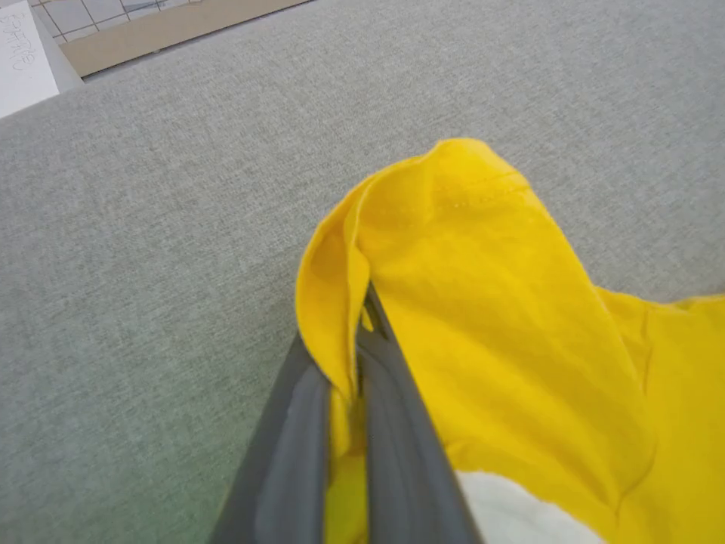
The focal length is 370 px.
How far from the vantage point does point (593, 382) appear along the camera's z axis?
107mm

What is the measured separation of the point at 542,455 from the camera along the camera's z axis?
0.104m

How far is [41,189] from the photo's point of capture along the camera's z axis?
120mm

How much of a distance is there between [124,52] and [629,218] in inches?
28.84

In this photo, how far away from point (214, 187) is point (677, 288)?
0.532ft

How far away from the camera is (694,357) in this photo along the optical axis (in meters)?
0.118

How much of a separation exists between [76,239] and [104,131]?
49 millimetres

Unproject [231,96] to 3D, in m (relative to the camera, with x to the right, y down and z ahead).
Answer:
(-0.053, -0.072, 0.144)

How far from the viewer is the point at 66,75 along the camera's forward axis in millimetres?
446

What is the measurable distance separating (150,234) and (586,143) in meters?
0.166

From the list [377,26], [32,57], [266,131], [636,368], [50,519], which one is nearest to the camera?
[50,519]

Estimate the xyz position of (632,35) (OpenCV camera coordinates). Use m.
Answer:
(0.134, -0.117, 0.183)

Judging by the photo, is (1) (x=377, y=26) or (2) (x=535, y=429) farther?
(1) (x=377, y=26)

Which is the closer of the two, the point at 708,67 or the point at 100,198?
the point at 100,198

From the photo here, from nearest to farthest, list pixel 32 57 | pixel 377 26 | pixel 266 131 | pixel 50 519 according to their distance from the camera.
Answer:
pixel 50 519 < pixel 266 131 < pixel 377 26 < pixel 32 57

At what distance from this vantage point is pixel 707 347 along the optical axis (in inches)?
4.74

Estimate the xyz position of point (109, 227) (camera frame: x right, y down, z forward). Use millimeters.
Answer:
(-85, -15, 115)

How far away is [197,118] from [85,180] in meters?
0.047

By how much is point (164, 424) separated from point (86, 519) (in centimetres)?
2.9

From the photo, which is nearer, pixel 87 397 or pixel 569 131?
pixel 87 397

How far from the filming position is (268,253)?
0.385 ft

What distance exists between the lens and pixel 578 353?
108mm

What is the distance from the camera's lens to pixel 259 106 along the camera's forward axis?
0.142m
